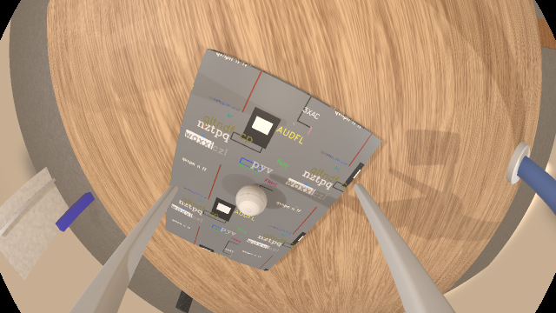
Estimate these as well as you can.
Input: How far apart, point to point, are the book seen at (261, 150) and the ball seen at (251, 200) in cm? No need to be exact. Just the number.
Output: 4
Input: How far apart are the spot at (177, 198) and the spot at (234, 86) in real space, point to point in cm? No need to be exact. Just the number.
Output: 14
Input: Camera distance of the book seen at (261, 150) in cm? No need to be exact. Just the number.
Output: 16
